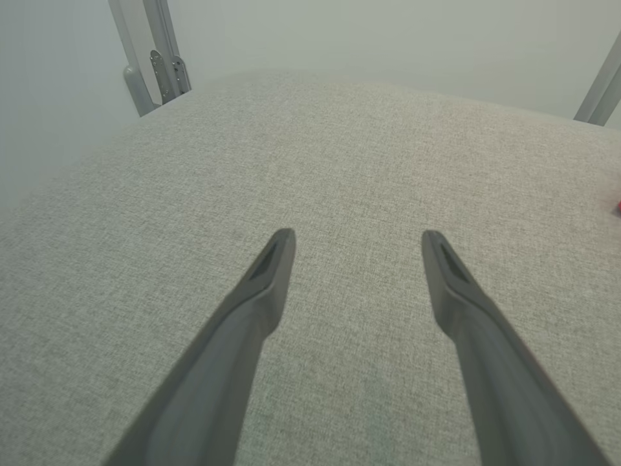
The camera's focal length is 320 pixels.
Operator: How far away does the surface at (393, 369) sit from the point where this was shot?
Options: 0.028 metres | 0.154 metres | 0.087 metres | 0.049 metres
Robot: 0.154 metres
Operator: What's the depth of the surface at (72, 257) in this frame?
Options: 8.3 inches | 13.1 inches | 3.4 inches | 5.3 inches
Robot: 8.3 inches
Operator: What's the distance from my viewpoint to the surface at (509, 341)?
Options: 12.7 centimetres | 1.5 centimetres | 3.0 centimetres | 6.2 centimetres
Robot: 6.2 centimetres
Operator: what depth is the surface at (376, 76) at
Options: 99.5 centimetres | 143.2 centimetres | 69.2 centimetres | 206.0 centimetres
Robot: 69.2 centimetres
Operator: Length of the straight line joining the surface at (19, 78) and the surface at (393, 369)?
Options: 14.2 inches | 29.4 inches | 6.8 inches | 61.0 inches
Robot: 29.4 inches
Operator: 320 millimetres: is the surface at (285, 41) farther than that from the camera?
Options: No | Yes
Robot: Yes
